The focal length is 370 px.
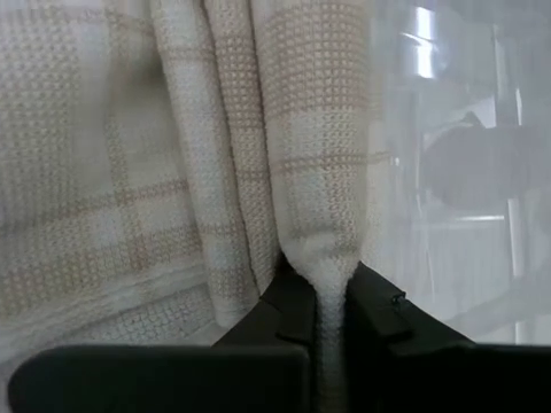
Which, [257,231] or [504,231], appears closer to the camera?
[257,231]

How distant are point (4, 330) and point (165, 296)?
3.8 centimetres

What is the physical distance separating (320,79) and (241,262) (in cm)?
5.3

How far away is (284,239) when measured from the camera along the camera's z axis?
0.094m

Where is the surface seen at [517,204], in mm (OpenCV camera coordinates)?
(115, -1, 173)

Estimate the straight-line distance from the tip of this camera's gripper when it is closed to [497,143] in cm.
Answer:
11.6

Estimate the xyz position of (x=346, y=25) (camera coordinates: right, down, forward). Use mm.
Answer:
(17, -42, 87)

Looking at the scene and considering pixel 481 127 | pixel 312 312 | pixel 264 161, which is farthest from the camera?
pixel 481 127

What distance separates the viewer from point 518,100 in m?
0.173

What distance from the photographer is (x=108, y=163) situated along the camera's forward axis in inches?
4.05

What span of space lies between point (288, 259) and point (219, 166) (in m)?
0.032

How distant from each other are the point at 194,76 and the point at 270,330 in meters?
0.070

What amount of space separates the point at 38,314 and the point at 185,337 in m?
0.038

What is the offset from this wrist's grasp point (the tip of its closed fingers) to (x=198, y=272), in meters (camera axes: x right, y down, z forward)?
(-0.037, 0.000, 0.004)

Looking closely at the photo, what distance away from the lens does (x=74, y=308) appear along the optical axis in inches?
3.82

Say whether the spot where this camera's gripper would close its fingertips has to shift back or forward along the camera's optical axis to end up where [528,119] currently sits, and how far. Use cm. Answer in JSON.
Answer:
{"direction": "forward", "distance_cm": 6.8}

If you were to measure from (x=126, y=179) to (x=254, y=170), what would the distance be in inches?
1.44

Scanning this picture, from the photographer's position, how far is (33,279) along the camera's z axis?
94 mm

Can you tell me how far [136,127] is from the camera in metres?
0.106

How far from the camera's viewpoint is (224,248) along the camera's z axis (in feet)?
0.342

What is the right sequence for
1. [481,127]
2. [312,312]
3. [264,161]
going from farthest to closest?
[481,127]
[264,161]
[312,312]

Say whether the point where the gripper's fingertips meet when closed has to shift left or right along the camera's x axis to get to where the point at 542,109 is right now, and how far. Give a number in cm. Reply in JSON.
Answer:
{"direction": "right", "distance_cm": 12.2}

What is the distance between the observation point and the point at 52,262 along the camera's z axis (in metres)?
0.096

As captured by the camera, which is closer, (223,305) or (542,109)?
(223,305)

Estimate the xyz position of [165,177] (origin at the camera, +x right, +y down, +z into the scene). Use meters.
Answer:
(-0.032, -0.009, 0.111)

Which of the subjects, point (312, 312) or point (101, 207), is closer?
point (312, 312)

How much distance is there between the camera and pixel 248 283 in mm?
106
